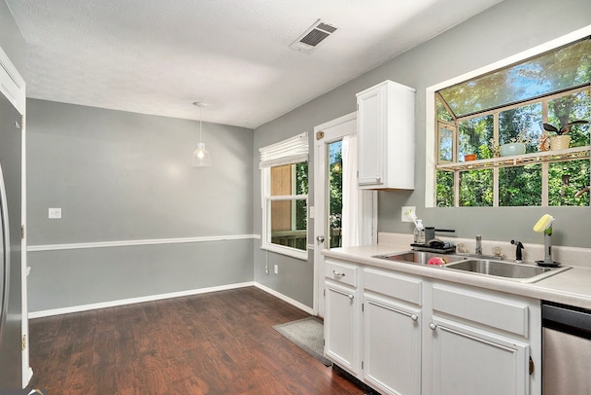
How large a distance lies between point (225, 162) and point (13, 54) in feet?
9.40

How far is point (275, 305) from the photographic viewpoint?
3.93m

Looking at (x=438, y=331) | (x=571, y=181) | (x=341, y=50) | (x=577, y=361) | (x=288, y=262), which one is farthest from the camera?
(x=288, y=262)

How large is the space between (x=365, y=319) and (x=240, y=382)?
3.34ft

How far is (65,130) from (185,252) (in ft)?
6.83

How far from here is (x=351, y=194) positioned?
126 inches

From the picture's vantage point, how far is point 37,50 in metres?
2.54

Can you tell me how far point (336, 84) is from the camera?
3243 millimetres

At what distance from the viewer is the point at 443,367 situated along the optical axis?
1585 mm

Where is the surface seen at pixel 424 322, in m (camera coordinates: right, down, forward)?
(0.69, 0.67, 1.68)

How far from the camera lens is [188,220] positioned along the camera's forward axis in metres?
4.51

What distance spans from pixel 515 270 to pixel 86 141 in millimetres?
4475

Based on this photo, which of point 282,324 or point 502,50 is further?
point 282,324

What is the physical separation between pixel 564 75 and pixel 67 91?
439 cm

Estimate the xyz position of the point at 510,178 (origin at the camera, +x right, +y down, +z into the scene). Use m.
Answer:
(1.62, -0.14, 2.37)

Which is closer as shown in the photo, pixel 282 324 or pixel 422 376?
pixel 422 376

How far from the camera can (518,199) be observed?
7.71 feet

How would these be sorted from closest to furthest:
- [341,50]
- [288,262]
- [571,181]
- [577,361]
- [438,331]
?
[577,361] < [438,331] < [571,181] < [341,50] < [288,262]

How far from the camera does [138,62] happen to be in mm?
2769

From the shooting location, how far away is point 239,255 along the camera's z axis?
4878mm

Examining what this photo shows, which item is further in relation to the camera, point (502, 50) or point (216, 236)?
point (216, 236)

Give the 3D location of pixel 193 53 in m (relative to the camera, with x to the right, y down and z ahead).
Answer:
(-0.83, -1.18, 2.59)

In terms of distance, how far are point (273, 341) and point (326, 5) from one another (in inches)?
107
